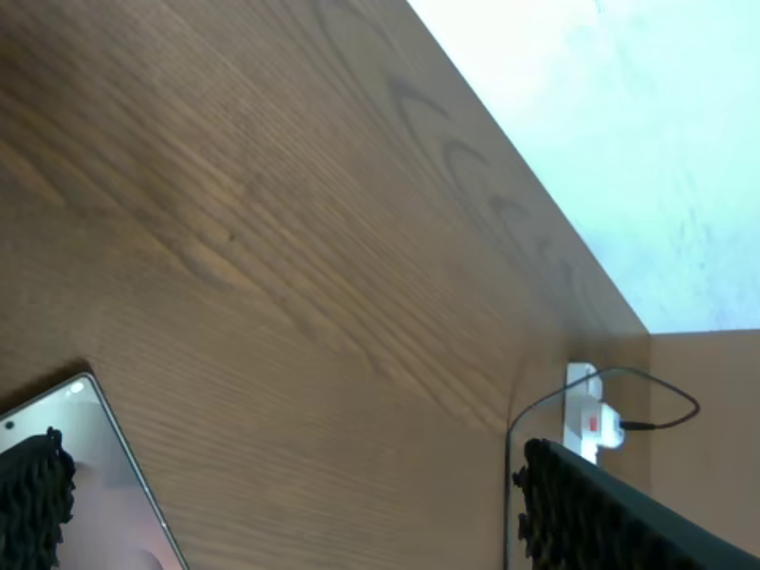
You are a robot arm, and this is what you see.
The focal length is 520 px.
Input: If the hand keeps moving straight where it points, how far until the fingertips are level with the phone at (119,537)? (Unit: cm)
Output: 10.0 centimetres.
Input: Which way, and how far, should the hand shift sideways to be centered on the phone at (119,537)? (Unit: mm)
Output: 92 millimetres left.
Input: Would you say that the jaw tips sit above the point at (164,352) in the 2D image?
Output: No.
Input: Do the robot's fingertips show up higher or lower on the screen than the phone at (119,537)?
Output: Higher.
